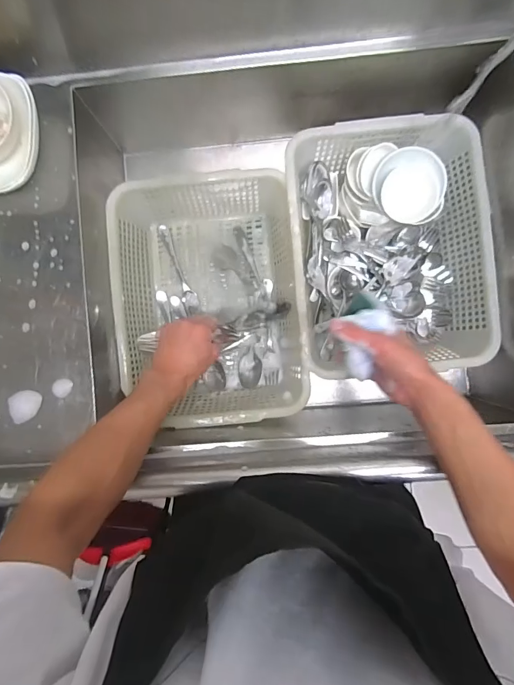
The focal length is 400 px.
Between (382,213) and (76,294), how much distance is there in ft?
1.597

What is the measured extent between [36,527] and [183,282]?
1.572 ft

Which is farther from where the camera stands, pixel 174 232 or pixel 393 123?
pixel 174 232

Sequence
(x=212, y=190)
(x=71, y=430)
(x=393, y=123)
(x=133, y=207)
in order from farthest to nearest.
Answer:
(x=133, y=207)
(x=212, y=190)
(x=393, y=123)
(x=71, y=430)

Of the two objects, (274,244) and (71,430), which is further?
(274,244)

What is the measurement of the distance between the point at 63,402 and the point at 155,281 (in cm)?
29.2

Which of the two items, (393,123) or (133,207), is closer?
(393,123)

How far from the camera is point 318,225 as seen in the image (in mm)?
673

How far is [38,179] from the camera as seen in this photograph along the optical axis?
1.737ft

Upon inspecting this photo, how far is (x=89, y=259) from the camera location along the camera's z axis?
0.560 meters

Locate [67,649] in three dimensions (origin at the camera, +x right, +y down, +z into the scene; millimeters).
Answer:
(-109, 176, 228)

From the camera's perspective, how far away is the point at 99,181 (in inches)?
23.94

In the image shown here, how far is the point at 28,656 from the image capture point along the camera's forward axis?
0.712 ft

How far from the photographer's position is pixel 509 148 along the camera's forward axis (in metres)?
0.582

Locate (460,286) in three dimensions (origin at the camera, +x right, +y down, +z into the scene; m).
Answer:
(0.340, -0.094, 0.674)

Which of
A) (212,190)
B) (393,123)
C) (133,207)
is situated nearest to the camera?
(393,123)

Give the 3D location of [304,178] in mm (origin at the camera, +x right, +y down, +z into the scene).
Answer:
(80, -282, 677)

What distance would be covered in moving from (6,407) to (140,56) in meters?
0.752

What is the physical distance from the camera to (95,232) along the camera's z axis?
57.9cm

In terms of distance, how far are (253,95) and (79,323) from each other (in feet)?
1.675

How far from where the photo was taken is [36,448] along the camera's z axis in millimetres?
542

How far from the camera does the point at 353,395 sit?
930mm

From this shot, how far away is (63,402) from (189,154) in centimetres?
51.4
